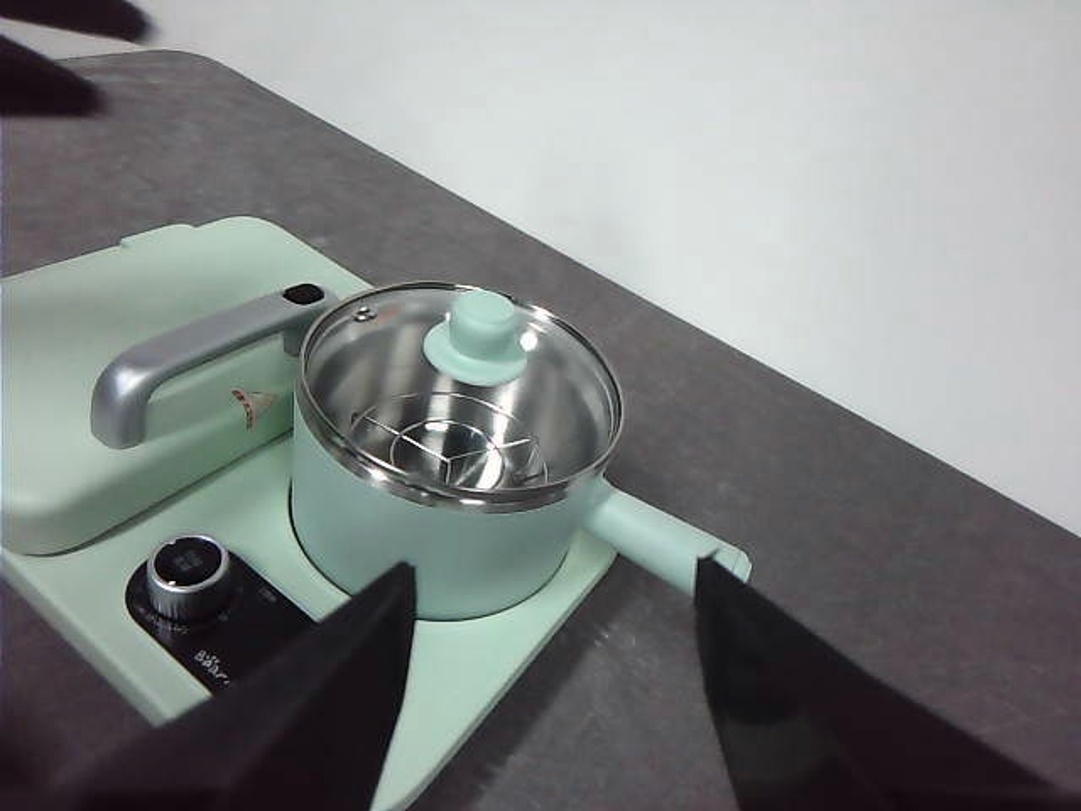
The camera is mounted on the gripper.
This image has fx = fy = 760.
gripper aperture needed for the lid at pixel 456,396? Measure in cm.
Approximately 10.0 centimetres

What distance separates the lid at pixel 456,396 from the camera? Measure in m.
Approximately 0.426 metres

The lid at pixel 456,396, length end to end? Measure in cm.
Approximately 15.1 centimetres

